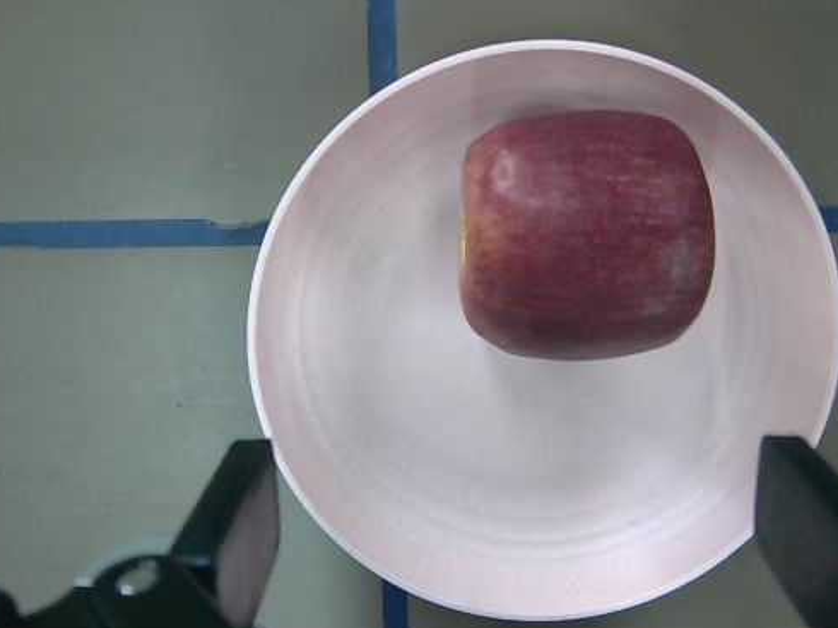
[request] is a 6 in opening between the fingers too small for the apple?
[reply] no
[request] Judging by depth from the camera, is the plate seen at x=505, y=485 closer or farther than the apple?
[reply] farther
[request] On the screen, to get to the apple, which vertical direction does the plate seen at x=505, y=485 need to take?
[reply] up
